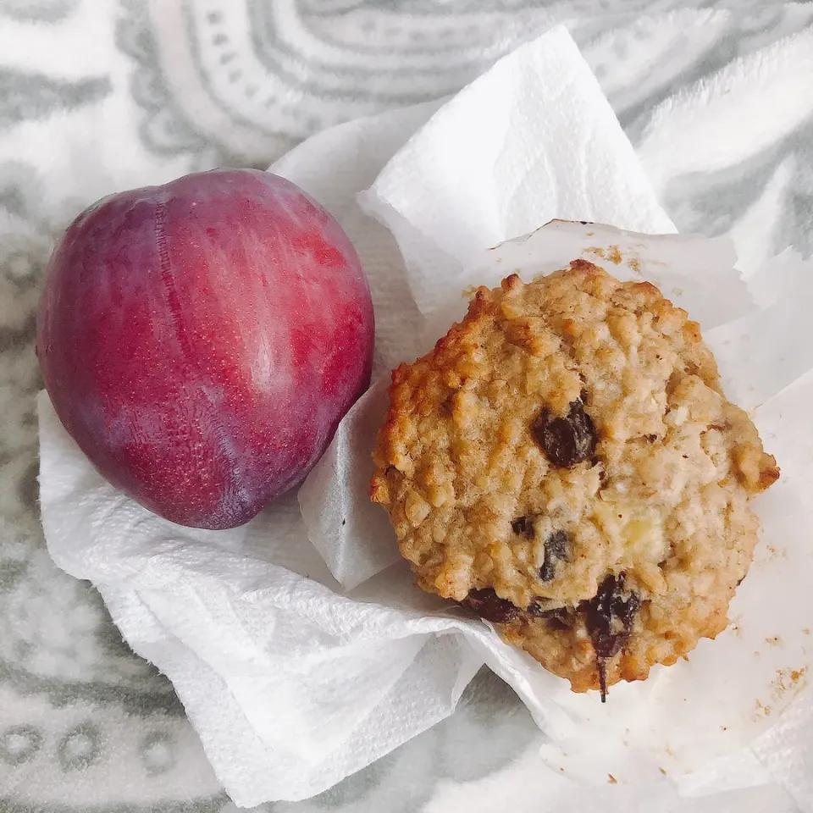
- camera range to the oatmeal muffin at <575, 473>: 20.5 cm
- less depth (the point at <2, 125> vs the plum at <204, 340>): the plum at <204, 340>
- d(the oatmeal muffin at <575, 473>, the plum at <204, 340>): 6.5 cm
